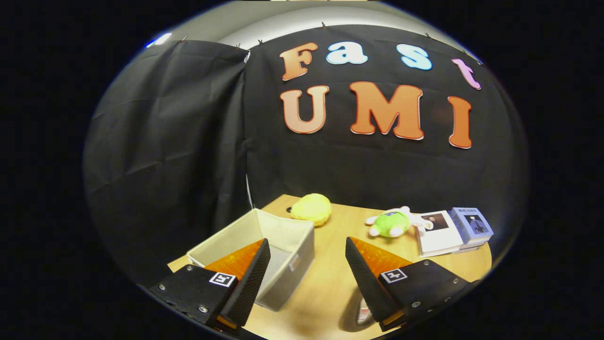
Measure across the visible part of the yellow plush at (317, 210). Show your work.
True span ≈ 14.4 cm
Opposite edges: (296, 202), (330, 215)
Span in the image = √((330 − 296)² + (215 − 202)²) = 36 px
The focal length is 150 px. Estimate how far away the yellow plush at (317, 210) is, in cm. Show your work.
Distance = focal length × true span ÷ span in the image = 150 × 14.4 ÷ 36 = 60.0 cm
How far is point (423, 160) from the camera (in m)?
0.59
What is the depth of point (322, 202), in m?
0.60
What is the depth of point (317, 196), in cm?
63.9
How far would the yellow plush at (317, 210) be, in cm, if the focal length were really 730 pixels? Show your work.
Distance = focal length × true span ÷ span in the image = 730 × 14.4 ÷ 36 = 292.0 cm
